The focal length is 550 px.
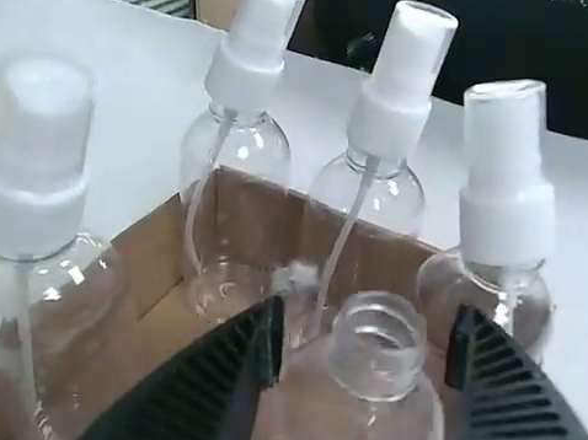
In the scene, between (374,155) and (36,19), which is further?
(36,19)

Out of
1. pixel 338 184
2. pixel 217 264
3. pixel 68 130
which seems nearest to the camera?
pixel 68 130

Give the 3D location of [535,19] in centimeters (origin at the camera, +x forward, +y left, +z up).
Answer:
(42.8, -18.8, 15.6)

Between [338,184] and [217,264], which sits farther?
[217,264]

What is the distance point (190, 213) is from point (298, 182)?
14.8 centimetres

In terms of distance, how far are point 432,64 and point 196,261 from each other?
13.5 centimetres

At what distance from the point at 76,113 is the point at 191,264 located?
0.14m

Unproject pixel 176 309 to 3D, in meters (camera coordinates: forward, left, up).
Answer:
(0.258, 0.054, -0.041)

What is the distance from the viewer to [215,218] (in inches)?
8.68

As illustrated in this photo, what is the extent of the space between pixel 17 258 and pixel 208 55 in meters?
0.40

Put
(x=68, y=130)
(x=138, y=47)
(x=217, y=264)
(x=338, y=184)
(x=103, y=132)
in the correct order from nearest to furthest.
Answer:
1. (x=68, y=130)
2. (x=338, y=184)
3. (x=217, y=264)
4. (x=103, y=132)
5. (x=138, y=47)

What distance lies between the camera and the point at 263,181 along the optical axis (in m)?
0.21

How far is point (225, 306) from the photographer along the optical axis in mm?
253

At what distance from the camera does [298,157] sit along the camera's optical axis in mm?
385

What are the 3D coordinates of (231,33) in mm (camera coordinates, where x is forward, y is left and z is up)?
(177, 19, 58)

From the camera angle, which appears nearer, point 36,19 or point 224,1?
point 36,19

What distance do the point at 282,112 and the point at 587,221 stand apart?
23.1 cm

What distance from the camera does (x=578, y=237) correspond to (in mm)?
338

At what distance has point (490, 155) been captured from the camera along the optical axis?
0.12m

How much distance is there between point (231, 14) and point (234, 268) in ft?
3.69

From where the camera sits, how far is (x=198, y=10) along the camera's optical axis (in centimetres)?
115.5

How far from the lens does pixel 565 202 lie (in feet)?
1.21

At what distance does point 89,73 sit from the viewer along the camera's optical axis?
1.493 feet
